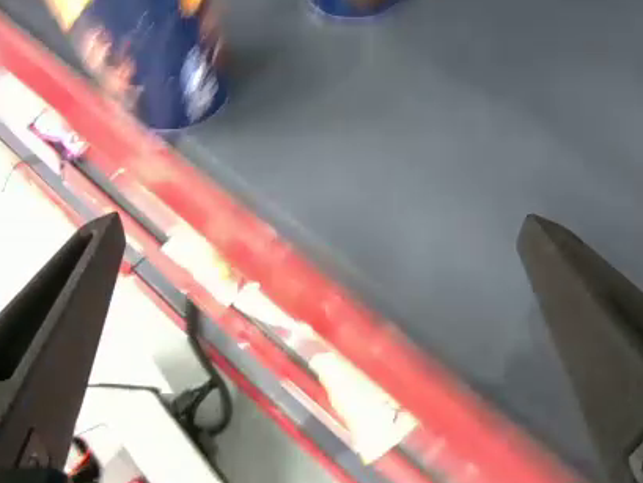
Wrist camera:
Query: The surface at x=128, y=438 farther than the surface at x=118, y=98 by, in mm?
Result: 719 millimetres
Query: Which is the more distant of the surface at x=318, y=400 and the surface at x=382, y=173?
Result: The surface at x=318, y=400
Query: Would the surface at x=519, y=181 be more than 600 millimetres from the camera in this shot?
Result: No
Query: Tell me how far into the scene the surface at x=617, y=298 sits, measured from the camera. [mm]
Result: 97 millimetres
